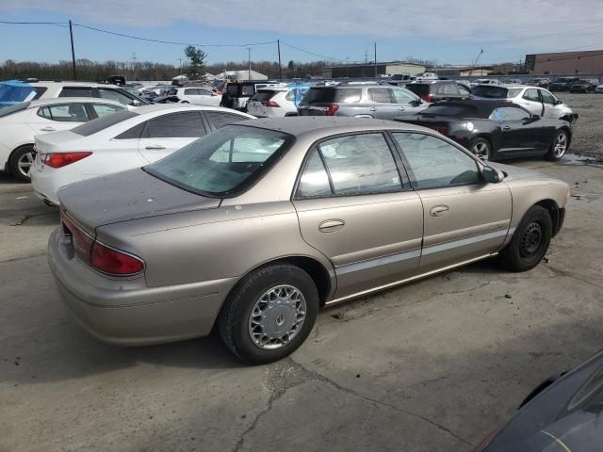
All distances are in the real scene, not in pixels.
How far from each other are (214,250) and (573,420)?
1979 millimetres

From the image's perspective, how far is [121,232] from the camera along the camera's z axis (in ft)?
9.48

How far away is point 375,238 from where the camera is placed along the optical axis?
376 centimetres

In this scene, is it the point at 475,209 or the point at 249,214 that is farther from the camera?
the point at 475,209

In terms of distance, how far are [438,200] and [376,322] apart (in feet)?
3.52

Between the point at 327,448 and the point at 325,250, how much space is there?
50.0 inches

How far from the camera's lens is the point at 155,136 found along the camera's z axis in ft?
21.8

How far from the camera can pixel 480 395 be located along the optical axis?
3.14 m

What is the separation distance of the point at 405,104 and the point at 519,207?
10.1 m

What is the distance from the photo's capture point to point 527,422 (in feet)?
6.08

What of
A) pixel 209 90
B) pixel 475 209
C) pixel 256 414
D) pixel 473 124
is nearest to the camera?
pixel 256 414

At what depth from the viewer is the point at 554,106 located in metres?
16.5

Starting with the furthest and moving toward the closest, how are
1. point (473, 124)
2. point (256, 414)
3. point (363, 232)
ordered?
point (473, 124) > point (363, 232) > point (256, 414)

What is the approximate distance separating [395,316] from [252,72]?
254 ft

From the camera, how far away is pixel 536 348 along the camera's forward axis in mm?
3676

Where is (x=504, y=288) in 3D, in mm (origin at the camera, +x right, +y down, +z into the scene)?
(1819, 561, 4695)

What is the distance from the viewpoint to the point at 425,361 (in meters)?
3.51

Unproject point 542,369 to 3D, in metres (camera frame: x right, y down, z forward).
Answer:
(1.57, 0.94, 3.42)

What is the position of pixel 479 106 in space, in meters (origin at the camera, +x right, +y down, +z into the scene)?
(3.57, -2.39, 10.53)

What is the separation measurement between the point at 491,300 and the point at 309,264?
1841mm

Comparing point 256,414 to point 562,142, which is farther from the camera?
point 562,142

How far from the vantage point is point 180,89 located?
2766 centimetres

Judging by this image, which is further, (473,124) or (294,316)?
(473,124)
